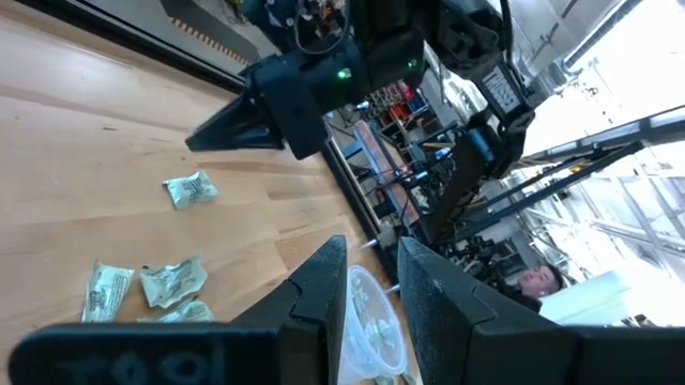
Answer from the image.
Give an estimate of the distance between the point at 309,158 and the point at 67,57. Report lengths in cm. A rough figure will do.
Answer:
Somewhere around 44 cm.
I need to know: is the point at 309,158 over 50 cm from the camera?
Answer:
Yes
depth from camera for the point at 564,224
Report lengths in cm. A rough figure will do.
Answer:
It's 426 cm away.
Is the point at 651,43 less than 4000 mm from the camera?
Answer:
Yes
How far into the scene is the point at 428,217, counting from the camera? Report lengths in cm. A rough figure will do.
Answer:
It's about 71 cm away.
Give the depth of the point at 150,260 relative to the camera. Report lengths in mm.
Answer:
248 mm or so.
